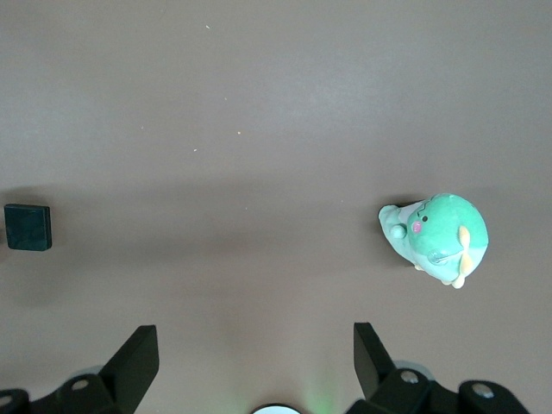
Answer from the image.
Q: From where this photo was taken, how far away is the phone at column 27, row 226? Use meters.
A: about 0.599m
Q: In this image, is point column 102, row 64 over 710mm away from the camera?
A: no
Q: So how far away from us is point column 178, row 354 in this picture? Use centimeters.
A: about 67.6cm
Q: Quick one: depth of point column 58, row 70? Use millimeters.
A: about 558mm
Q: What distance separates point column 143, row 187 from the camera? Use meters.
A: about 0.601m
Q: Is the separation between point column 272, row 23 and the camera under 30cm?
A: no
